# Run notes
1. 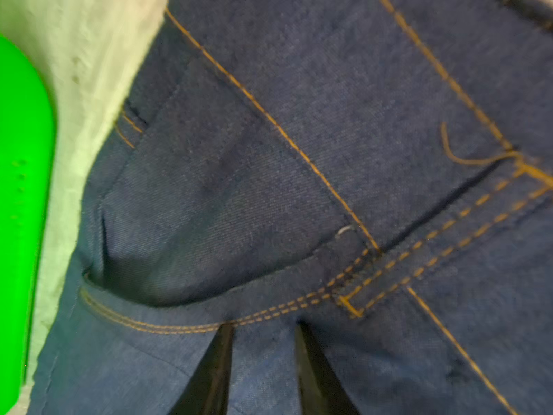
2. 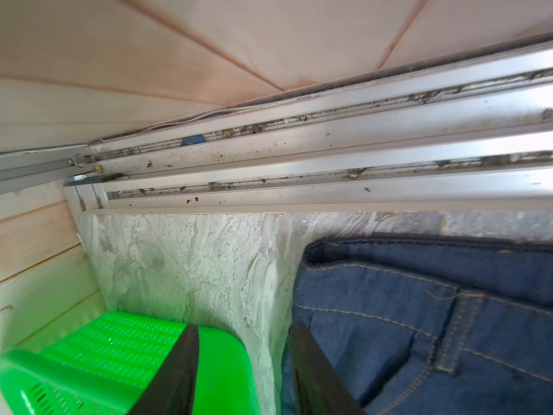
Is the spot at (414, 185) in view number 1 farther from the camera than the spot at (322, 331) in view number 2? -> no
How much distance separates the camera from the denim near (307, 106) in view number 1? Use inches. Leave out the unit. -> 3
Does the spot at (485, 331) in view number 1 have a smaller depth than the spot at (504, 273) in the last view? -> yes
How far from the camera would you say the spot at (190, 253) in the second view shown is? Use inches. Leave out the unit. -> 8
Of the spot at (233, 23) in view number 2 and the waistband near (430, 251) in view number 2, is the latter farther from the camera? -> yes
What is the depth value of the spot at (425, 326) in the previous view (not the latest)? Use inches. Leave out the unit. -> 3
